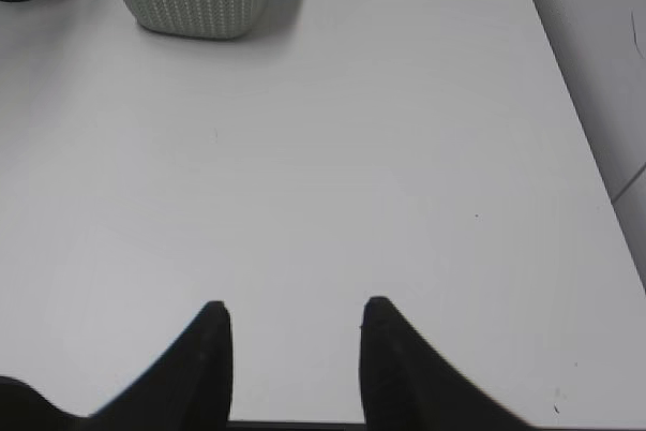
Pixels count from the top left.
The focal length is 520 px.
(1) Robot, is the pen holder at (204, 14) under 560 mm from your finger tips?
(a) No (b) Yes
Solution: b
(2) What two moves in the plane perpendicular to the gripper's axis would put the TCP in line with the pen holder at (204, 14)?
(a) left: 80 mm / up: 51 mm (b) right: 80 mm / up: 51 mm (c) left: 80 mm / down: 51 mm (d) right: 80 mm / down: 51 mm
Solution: a
